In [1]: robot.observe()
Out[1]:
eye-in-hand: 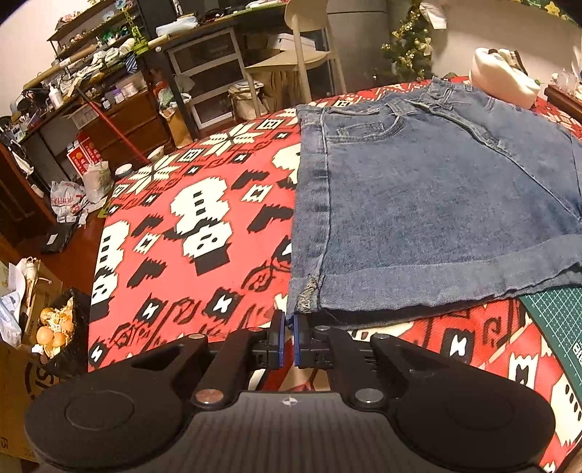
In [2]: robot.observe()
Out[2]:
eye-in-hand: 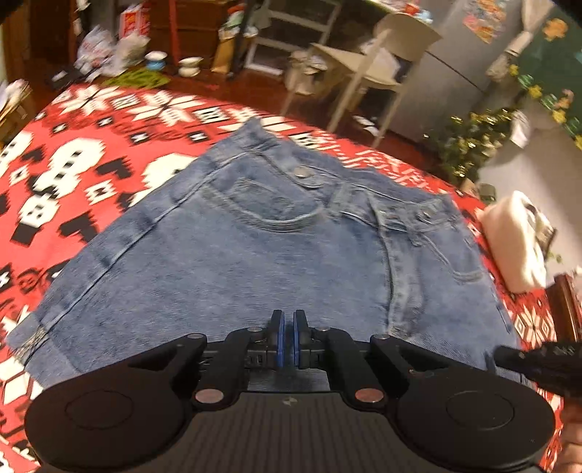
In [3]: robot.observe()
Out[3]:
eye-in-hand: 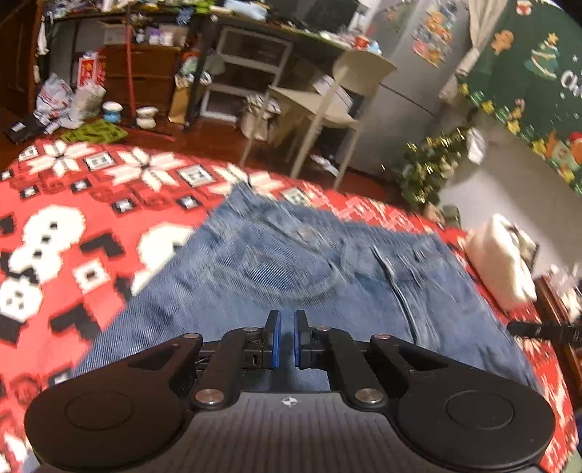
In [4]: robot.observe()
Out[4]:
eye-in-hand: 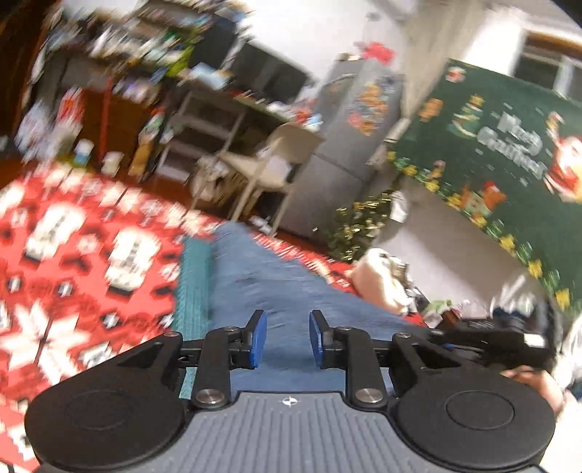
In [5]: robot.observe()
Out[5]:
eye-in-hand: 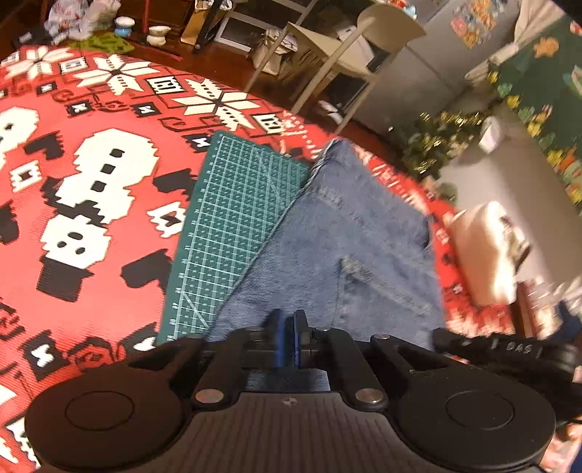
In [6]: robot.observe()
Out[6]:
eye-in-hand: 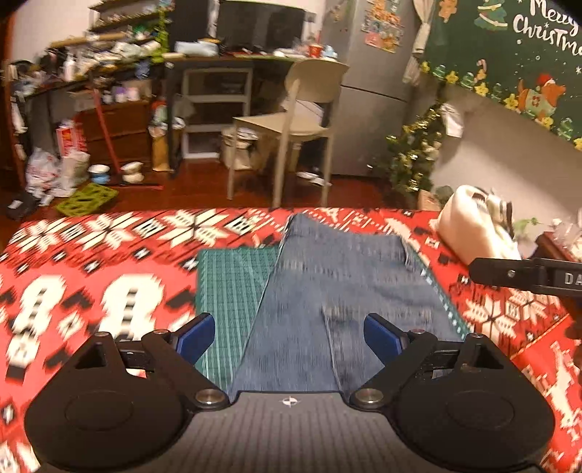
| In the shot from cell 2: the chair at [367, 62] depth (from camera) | 76.0 centimeters |
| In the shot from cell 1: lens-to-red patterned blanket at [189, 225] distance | 26.1 centimeters |
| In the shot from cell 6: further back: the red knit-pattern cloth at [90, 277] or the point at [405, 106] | the point at [405, 106] |
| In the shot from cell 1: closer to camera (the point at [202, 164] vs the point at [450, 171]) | the point at [450, 171] |
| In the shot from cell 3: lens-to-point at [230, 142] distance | 146.9 centimeters |
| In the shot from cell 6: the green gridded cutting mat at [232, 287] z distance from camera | 26.6 centimeters |
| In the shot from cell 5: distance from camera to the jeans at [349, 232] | 21.3 centimeters |
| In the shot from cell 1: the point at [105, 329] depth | 19.7 centimeters |
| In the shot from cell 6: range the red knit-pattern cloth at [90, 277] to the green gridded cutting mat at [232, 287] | 16.5 centimeters |
